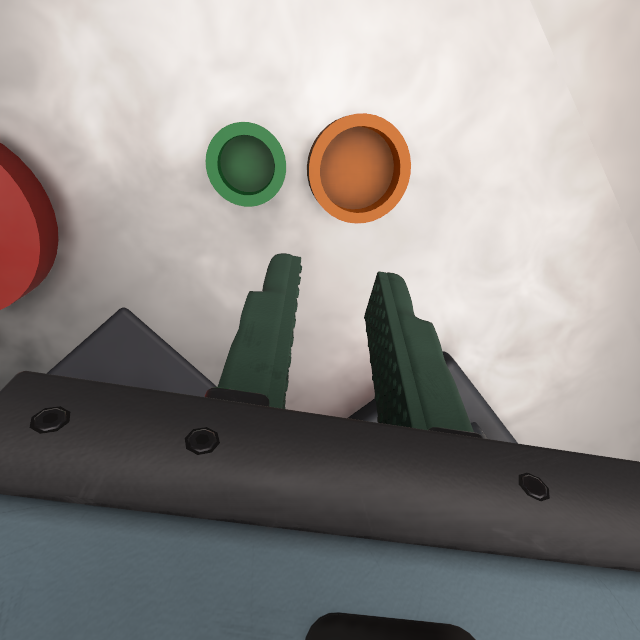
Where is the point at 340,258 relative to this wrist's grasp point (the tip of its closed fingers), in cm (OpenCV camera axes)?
(1.2, -3.9, 19.3)

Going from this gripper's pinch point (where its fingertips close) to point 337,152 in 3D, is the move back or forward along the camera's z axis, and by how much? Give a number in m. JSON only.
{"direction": "forward", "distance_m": 0.159}

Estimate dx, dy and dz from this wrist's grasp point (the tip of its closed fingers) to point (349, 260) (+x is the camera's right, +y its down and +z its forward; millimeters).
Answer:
(20, -38, 194)

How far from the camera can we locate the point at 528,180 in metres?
0.337

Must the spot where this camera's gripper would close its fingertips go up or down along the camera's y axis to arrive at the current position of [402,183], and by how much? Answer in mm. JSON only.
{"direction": "up", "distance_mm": 90}

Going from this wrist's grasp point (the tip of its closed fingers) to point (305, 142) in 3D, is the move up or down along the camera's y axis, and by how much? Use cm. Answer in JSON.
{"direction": "up", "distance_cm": 12.0}

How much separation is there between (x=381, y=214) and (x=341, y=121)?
0.236 ft

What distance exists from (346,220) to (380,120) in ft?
0.238

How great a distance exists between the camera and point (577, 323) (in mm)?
398

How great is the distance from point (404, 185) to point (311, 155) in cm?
7.3

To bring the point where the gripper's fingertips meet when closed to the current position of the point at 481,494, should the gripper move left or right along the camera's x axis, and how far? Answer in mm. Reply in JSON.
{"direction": "right", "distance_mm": 18}

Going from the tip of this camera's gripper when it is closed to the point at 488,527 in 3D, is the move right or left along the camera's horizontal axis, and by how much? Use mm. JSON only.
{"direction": "right", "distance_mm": 18}

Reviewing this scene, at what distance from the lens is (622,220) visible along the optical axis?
14.19 inches

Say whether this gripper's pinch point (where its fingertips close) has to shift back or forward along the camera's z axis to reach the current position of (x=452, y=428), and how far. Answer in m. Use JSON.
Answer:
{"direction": "back", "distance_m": 0.064}

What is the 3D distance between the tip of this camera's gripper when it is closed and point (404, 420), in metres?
0.071

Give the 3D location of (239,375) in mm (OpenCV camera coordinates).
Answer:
(-17, 12, 89)

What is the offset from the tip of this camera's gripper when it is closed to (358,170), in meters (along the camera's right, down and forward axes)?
(0.024, -0.103, 0.166)

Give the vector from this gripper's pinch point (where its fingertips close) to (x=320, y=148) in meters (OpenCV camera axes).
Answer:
(-0.005, -0.109, 0.140)

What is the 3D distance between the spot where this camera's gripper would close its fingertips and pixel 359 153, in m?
0.199

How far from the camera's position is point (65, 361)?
0.350 meters
